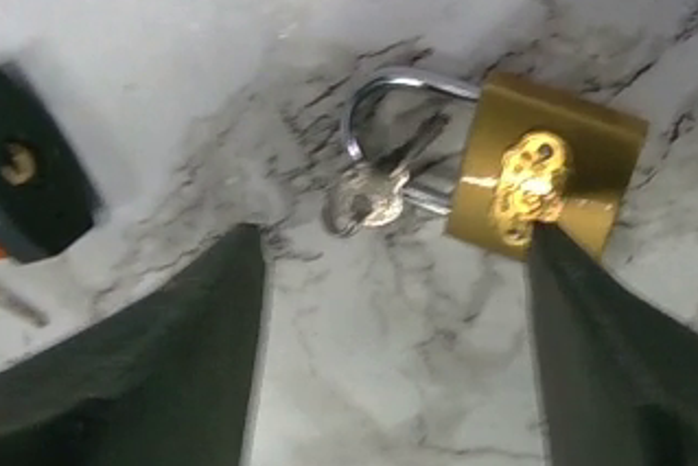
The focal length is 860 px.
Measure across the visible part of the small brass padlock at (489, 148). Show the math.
Physical span ~ 3.5 cm
Edges: (477, 243), (500, 74)
Span in the image = sqrt((500 - 477)**2 + (243 - 74)**2) = 171 px
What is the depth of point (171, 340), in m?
0.094
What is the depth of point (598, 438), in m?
0.083
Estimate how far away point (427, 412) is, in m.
0.216
